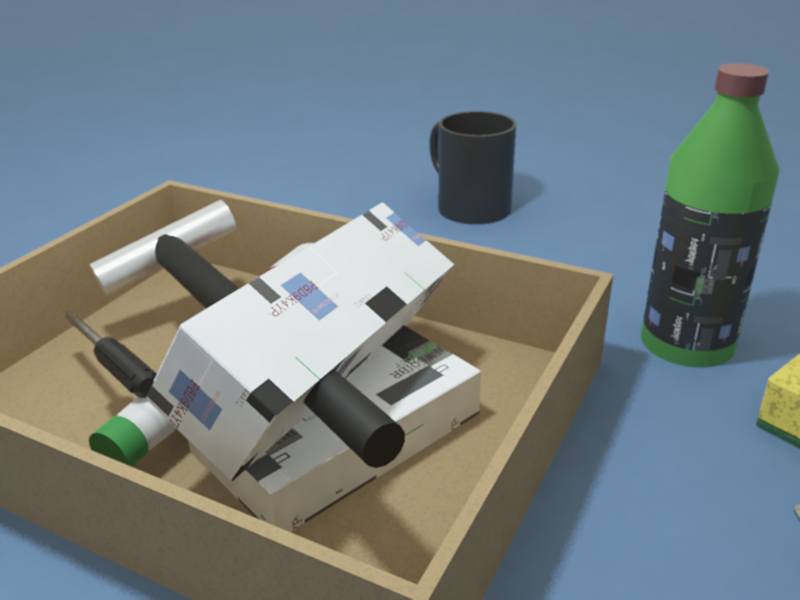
From the screwdriver at 117,359 to the hammer at 212,287 it is 2.9 inches.
The hammer at 212,287 has a depth from the camera of 20.3 inches.
The z-distance from the camera to point 365,545 is 17.1 inches.
